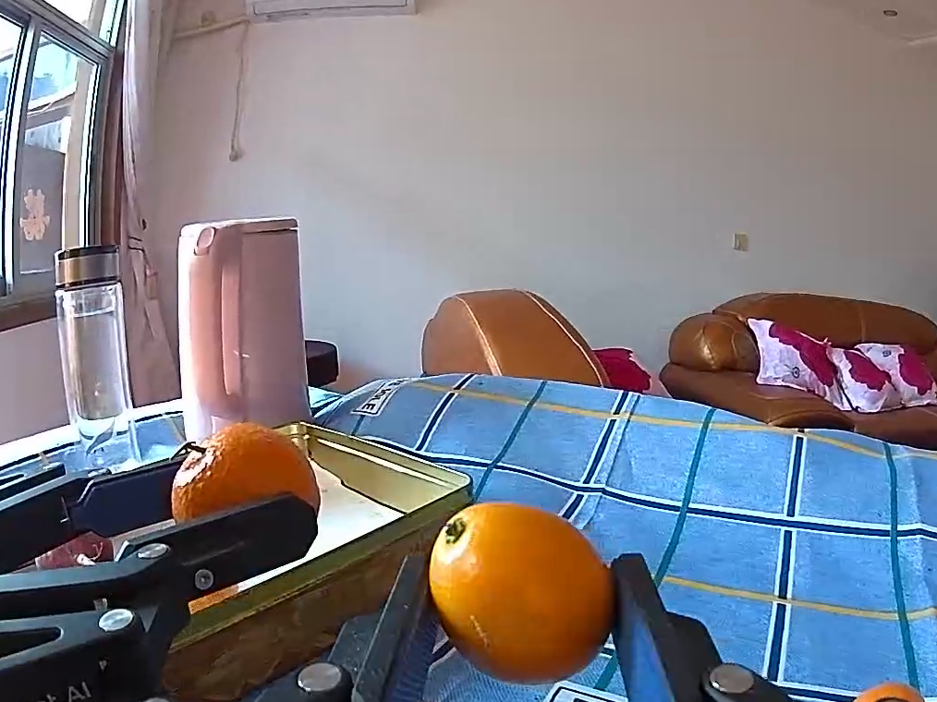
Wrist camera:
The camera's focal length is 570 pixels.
Suppose we store range-from-camera for the smooth yellow-orange oval fruit at (520, 588) and the pink kettle. Which gets the minimum of the two ranges, the smooth yellow-orange oval fruit at (520, 588) or the pink kettle?
the smooth yellow-orange oval fruit

Suppose the small orange at (248, 464) and the smooth yellow-orange oval fruit at (520, 588) were shifted, keeping their distances from the camera, so it looked straight through both. Which would be in front, the smooth yellow-orange oval fruit at (520, 588) or the small orange at (248, 464)?
the smooth yellow-orange oval fruit

Facing the same way as the lens, would the pink kettle be off to your right or left?
left

Which side of the small orange at (248, 464), right or left from the camera's view, can a gripper come in from sideways with no risk of bumping the smooth yellow-orange oval fruit at (520, 588)?
left

If a robot that mixes up left and right were told to grab the one on the left in this view, which of the smooth yellow-orange oval fruit at (520, 588) or the small orange at (248, 464) would it grab?
the smooth yellow-orange oval fruit

A horizontal line sweeps down the photo from the top edge. Which of the smooth yellow-orange oval fruit at (520, 588) or the pink kettle does it touch first?
the pink kettle

